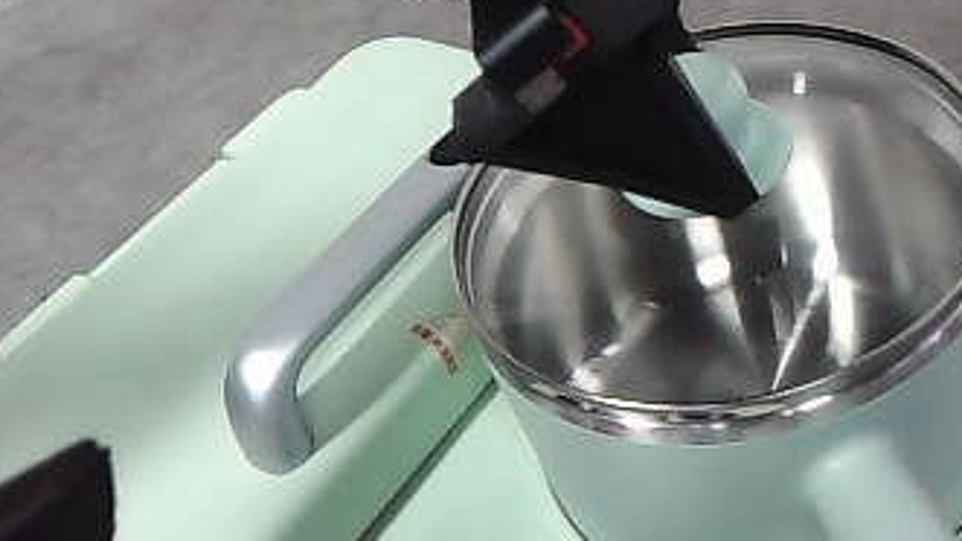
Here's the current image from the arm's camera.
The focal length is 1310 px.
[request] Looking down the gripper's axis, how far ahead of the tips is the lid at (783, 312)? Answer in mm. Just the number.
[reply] 237
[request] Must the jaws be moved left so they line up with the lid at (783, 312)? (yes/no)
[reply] no
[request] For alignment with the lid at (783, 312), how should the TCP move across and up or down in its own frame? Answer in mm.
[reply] 58 to the right, 107 down
